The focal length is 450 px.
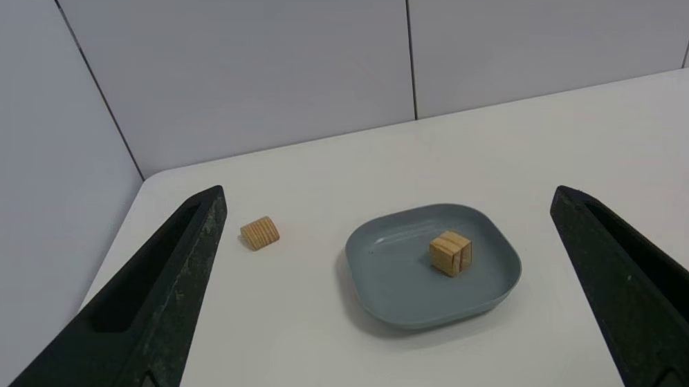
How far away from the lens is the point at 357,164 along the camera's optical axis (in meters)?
0.57

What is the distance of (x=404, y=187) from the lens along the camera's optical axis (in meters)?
0.50

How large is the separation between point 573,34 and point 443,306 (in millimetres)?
454

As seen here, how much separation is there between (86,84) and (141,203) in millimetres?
157

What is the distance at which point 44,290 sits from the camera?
0.40m

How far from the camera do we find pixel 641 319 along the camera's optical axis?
82 mm

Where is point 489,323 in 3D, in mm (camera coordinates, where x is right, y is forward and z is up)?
(109, 330, -98)

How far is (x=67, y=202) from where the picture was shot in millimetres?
460

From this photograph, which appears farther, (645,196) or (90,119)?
(90,119)

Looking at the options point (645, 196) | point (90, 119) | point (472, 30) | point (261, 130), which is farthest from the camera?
point (261, 130)

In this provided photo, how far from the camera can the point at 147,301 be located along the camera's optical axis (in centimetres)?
8.1

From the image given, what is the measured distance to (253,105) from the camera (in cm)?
60.5

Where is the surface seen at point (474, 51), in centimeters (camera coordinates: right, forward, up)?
(17.3, 59.6, 18.9)

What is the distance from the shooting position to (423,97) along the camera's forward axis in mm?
623

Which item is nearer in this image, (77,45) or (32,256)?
(32,256)

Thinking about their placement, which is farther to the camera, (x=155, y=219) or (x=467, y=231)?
(x=155, y=219)

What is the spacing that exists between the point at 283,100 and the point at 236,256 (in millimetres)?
244

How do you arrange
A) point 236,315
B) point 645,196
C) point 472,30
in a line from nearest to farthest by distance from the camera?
point 236,315 → point 645,196 → point 472,30

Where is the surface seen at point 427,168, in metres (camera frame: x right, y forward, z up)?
(0.098, 0.529, 0.030)

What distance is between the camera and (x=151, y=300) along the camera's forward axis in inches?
3.16

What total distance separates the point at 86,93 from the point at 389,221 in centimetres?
39.8

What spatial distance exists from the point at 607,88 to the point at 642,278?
64.4cm

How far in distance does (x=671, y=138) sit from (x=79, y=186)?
65.4cm
